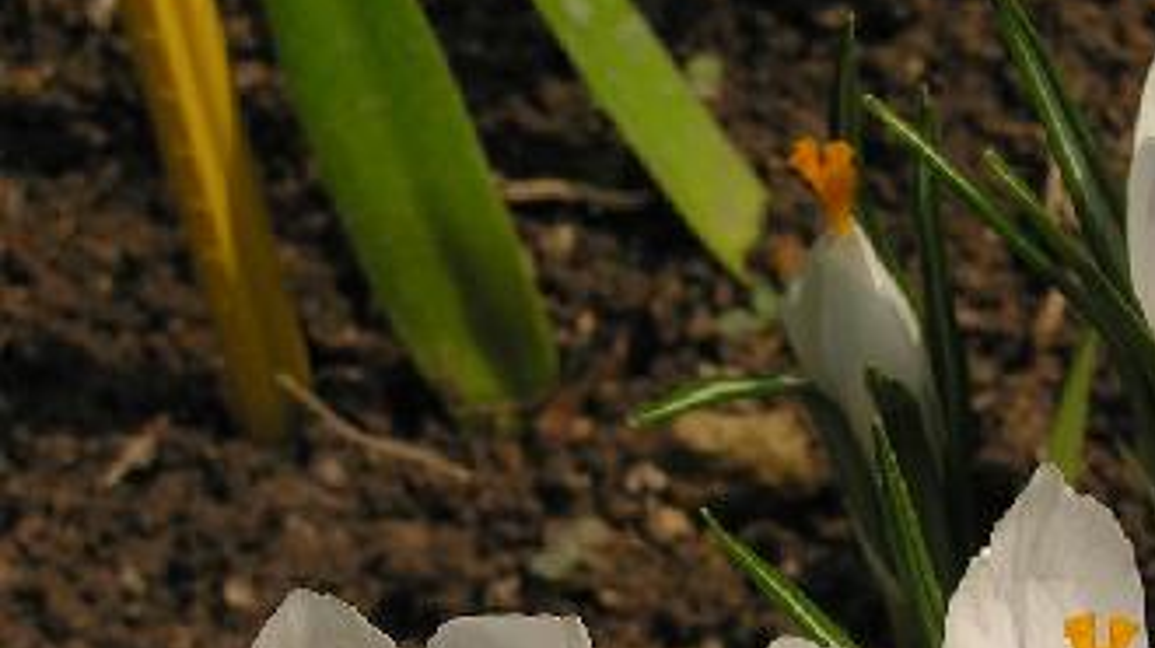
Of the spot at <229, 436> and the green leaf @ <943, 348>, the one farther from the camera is the spot at <229, 436>.
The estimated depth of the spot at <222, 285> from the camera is 62 centimeters.
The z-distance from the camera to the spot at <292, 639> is 45 centimeters.
